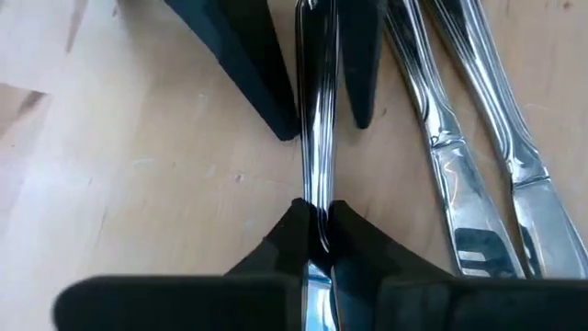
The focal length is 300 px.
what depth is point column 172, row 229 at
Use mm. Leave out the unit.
110
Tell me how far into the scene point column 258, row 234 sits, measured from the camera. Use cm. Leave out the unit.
10.6
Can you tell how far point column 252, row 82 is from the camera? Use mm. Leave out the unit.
83
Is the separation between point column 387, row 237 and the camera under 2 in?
No
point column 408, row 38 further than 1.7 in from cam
Yes
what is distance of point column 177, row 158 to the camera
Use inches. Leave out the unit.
4.5
